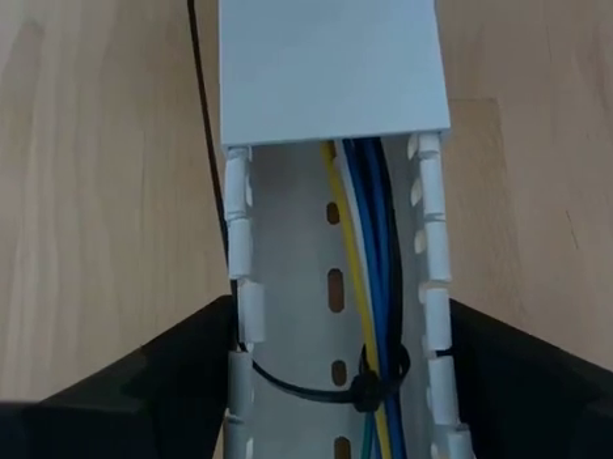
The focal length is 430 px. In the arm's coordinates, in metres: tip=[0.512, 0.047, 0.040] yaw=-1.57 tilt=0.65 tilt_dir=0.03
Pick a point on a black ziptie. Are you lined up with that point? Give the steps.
Black ziptie: at (370, 390)
Going straight down, the gripper lands at: (336, 324)
Error right in the image ≈ 0.007 m
Error up in the image ≈ -0.019 m
Image right, in the arm's axes = (cos(yaw), sin(yaw)) = (cos(-1.57), sin(-1.57)) = (0.001, -1.000)
Image up, in the arm's axes = (-sin(yaw), cos(yaw)) = (1.000, 0.001)
Move = error right · image right + error up · image up = 0.007 · (0.001, -1.000) + (-0.019) · (1.000, 0.001) = (-0.019, -0.007) m
Target = tip + move = (0.512, 0.047) + (-0.019, -0.007) = (0.493, 0.040) m
Distance to move = √((-0.019)² + (-0.007)²) = 0.02025 m
Lined up (within 0.02 m)? 0.02025 ≥ 0.02, so no
